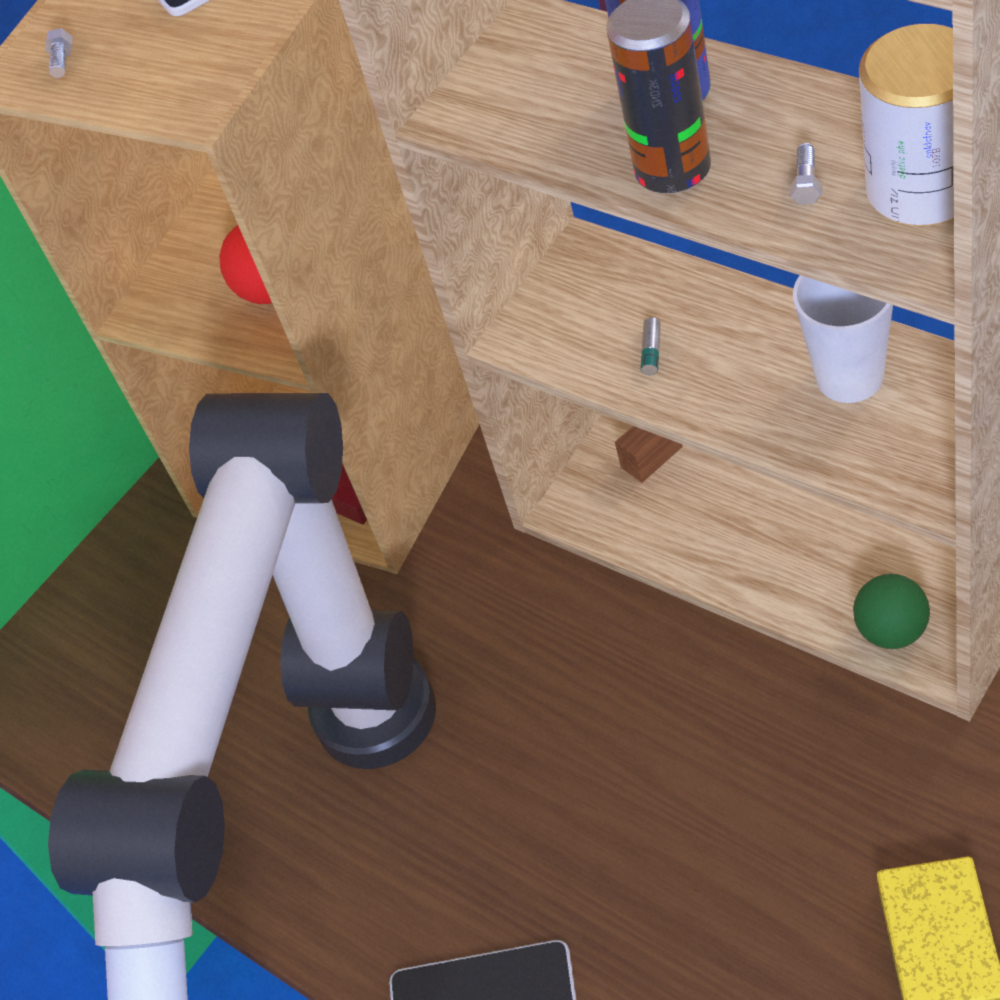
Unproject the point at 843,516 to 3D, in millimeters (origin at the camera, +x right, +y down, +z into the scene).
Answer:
(310, 15, 1681)

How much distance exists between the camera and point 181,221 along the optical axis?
1.690 m

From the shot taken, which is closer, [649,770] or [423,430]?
[649,770]

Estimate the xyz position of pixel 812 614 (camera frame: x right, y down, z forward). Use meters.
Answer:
(0.273, 0.100, 1.627)

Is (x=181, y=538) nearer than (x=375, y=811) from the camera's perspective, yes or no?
No

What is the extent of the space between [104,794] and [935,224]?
0.664 meters

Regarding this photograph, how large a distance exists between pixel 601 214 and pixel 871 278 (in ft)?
5.980

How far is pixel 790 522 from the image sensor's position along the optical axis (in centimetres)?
168.9

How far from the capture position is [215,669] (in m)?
1.299

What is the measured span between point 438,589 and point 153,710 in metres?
0.496

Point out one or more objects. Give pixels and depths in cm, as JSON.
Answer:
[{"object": "bolt", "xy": [805, 177], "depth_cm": 122.3}, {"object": "cup", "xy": [843, 349], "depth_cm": 138.0}]

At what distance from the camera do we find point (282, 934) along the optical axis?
5.115 ft

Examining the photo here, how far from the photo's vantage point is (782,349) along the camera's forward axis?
1.487 m

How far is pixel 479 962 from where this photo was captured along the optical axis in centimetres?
150.1

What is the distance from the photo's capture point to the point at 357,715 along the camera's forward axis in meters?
1.603

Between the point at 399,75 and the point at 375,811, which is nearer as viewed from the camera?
the point at 399,75

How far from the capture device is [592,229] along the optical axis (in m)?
1.608

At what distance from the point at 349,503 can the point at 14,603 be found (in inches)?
13.63
